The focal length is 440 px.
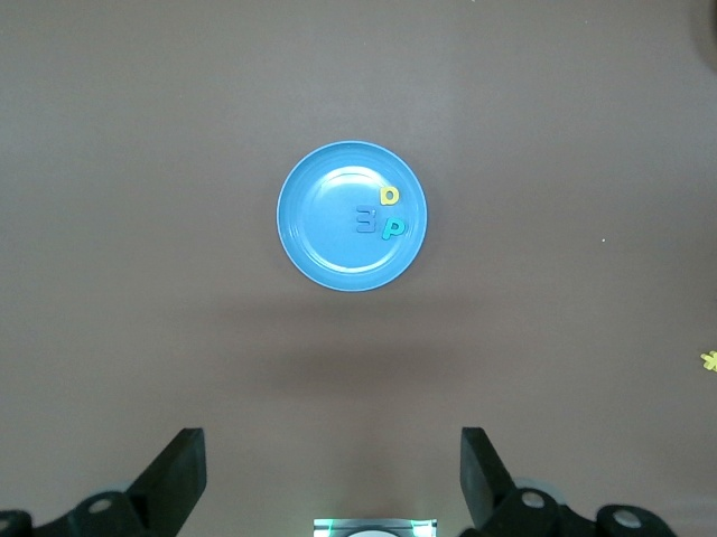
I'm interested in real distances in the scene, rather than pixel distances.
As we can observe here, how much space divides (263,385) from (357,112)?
404mm

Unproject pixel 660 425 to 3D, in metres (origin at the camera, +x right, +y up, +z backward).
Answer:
(0.447, -0.229, -0.644)

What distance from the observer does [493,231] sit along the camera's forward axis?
1.957ft

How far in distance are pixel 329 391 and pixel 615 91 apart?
56.3 centimetres

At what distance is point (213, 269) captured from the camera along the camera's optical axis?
60.2 cm

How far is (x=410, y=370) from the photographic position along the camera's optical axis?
2.063ft

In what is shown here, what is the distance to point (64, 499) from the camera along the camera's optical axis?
665 millimetres

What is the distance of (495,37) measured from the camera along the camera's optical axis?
0.551 metres

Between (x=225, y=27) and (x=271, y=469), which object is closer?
(x=225, y=27)

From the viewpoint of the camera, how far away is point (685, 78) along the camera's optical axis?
56.0 cm

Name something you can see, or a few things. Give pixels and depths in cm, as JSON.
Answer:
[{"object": "blue plate", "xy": [326, 229], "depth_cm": 58.7}]

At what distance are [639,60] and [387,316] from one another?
0.469 m

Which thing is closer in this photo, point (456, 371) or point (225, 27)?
point (225, 27)

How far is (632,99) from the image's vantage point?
0.564 meters

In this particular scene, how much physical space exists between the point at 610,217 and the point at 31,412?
87.9cm

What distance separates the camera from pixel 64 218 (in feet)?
1.930

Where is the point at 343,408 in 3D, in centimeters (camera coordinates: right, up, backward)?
(-2.7, -20.0, -63.9)
